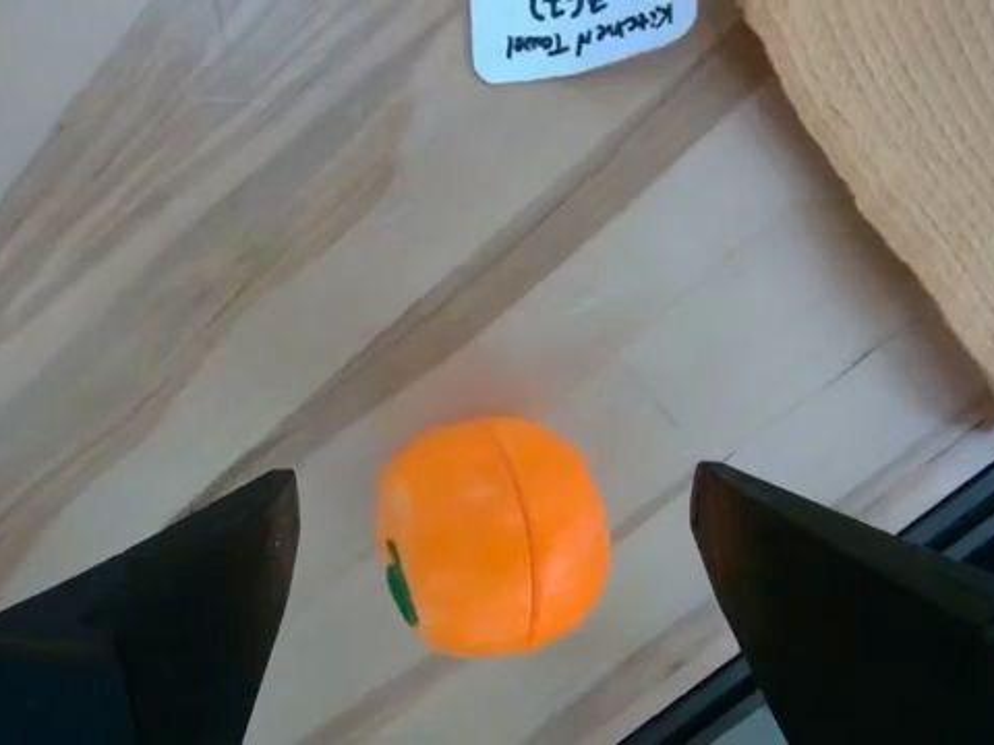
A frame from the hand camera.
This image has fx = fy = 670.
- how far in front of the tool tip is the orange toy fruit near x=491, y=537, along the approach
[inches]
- 0.7in
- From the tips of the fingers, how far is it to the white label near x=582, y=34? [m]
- 0.107m
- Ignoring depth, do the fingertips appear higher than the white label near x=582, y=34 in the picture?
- no
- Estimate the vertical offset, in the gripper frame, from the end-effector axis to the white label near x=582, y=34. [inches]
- 3.0in up
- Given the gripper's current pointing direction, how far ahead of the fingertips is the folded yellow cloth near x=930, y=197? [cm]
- 6.0cm
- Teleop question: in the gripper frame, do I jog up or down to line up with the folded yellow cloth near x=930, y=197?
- up
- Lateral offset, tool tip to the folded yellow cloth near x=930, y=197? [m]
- 0.103m to the right
